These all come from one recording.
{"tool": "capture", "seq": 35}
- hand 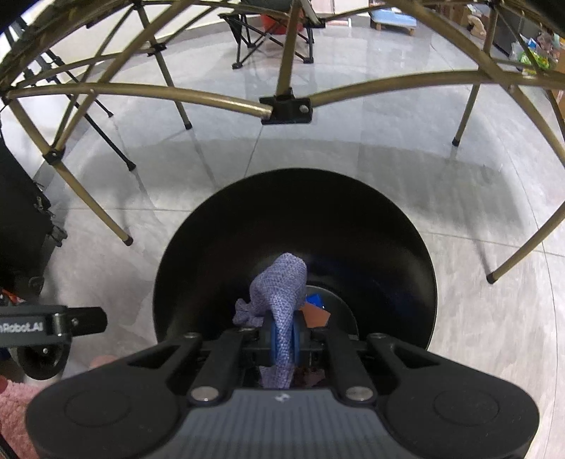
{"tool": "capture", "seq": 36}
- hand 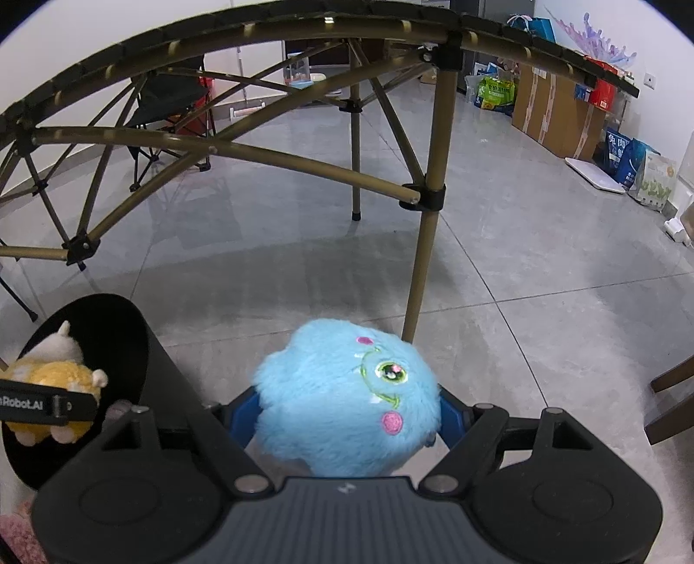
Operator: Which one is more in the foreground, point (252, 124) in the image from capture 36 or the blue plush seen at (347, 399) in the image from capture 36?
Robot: The blue plush seen at (347, 399) in the image from capture 36
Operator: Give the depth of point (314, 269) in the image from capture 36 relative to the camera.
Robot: 68.4 cm
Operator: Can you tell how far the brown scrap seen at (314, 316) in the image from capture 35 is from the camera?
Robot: 37.4 cm
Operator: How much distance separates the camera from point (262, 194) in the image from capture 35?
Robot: 24.6 cm
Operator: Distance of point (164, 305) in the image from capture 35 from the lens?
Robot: 19.5 cm
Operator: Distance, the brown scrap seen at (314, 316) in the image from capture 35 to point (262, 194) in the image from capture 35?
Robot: 20.5 cm
